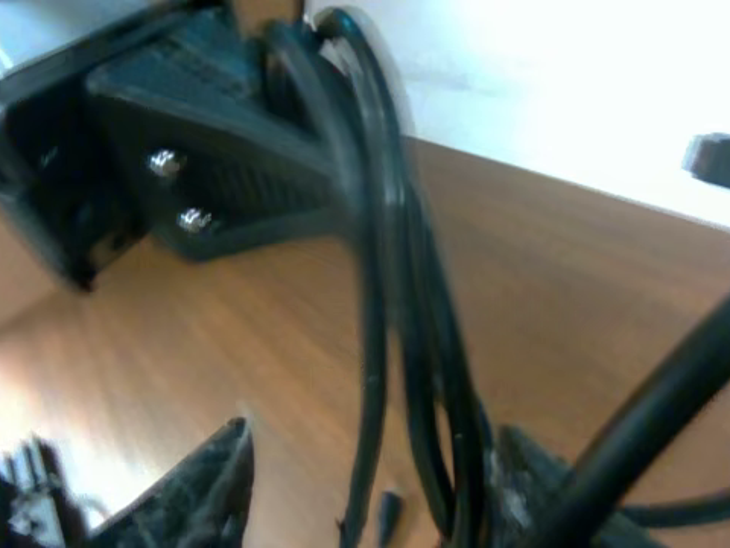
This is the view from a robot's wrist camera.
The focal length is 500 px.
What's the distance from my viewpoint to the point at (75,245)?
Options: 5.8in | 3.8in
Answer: 5.8in
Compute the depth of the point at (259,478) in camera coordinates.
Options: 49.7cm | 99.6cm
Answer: 49.7cm
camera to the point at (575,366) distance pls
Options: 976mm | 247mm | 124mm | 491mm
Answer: 491mm
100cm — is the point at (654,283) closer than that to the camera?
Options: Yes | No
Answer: Yes
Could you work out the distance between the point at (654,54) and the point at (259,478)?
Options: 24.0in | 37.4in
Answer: 24.0in
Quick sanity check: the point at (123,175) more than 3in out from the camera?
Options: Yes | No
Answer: Yes
